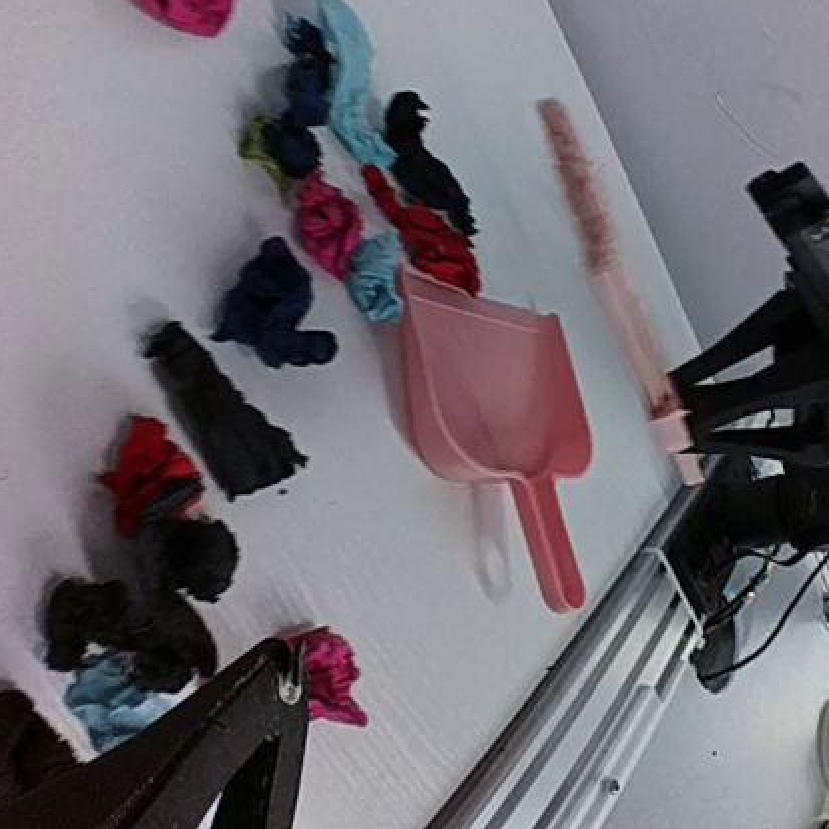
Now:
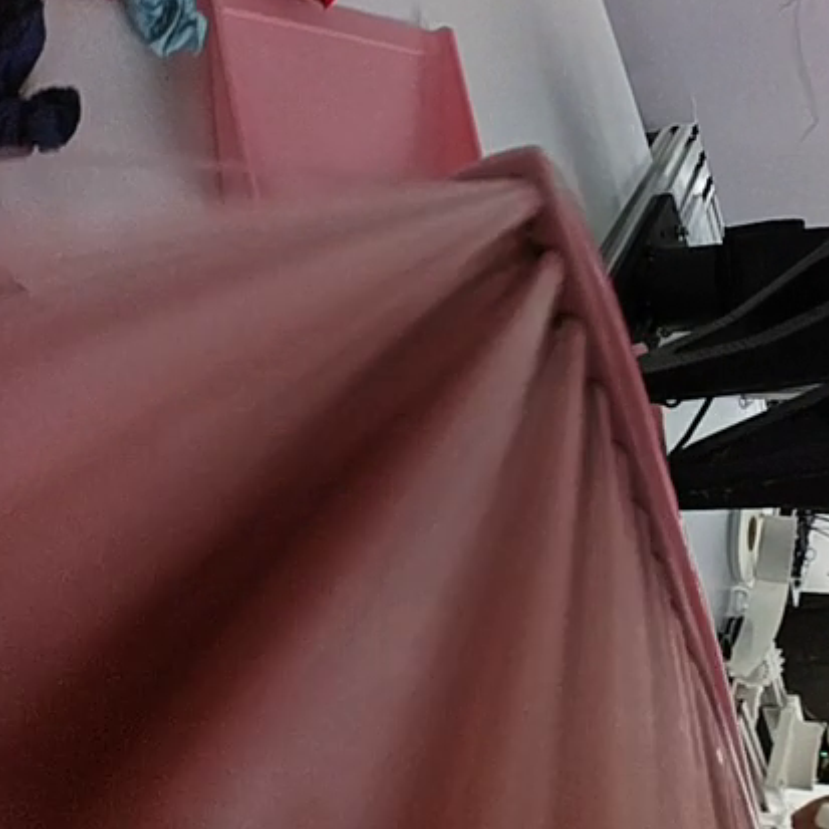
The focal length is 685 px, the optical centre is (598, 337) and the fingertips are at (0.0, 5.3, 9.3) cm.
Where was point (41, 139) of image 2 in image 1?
[317, 356]
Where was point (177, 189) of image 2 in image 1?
[385, 408]
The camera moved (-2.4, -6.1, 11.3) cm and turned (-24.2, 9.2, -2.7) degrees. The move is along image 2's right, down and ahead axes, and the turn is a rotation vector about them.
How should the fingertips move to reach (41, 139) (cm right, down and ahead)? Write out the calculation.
Same point in image 1: (317, 356)
Lens distortion: too large to triangulate
Depth by eye ≈ 13.8 cm
Right of the camera ≈ -15.2 cm
Down from the camera ≈ -5.4 cm
From the fingertips = (right, down, depth) - fingertips = (-15.2, -5.4, 13.8) - (0.0, 5.3, 9.3) = (-15.2, -10.7, 4.5) cm
Between the fingers? no
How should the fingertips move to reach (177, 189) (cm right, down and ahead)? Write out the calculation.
Same point in image 1: (385, 408)
Lens distortion: too large to triangulate
Depth by eye ≈ 19.3 cm
Right of the camera ≈ -13.9 cm
Down from the camera ≈ -4.9 cm
From the fingertips = (right, down, depth) - fingertips = (-13.9, -4.9, 19.3) - (0.0, 5.3, 9.3) = (-13.9, -10.2, 10.0) cm
Between the fingers? no
